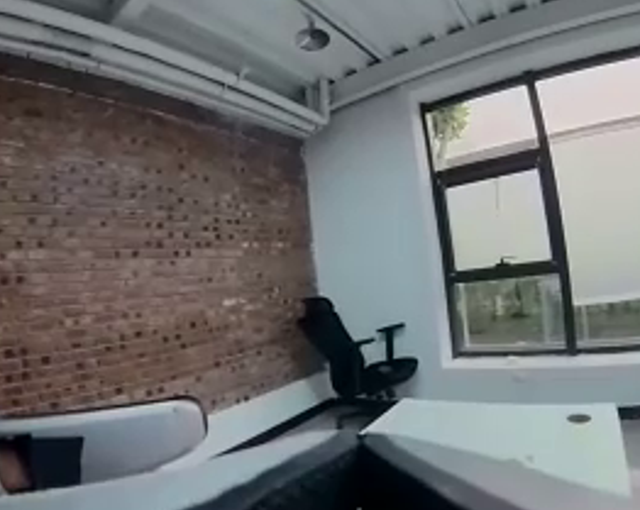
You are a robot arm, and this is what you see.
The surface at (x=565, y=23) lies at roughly 1.97 m from the camera.
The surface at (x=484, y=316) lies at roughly 2.82 m from the camera.
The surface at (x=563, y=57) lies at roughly 2.23 m from the camera.
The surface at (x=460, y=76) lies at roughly 2.62 m from the camera.
